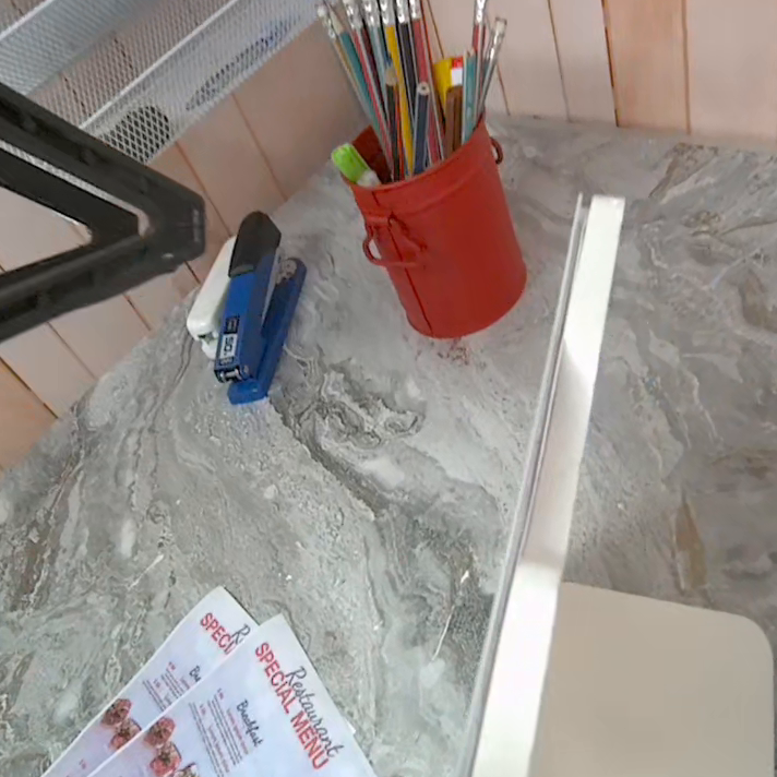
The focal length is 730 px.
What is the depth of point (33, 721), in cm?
45.9
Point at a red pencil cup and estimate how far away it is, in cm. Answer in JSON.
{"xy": [443, 244], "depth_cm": 46.1}
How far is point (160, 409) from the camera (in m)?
0.61
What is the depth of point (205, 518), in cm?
51.1
